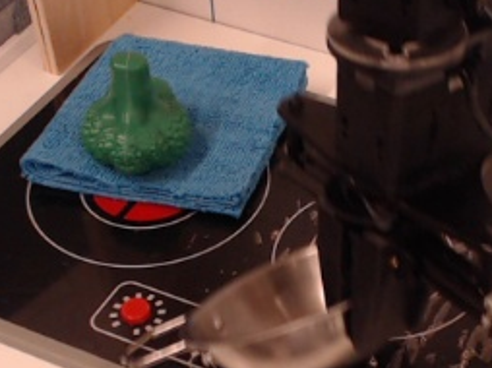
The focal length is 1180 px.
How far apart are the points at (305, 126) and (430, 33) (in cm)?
7.2
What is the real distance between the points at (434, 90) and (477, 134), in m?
0.03
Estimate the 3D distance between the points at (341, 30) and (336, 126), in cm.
5.0
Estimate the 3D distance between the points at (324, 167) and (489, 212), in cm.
7.1
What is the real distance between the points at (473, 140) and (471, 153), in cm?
0.5
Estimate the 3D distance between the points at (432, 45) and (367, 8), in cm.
2.1
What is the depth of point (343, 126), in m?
0.36
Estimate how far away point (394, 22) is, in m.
0.32
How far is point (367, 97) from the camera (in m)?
0.34
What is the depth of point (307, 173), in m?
0.40
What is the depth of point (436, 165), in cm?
35.7
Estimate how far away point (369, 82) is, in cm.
33.7
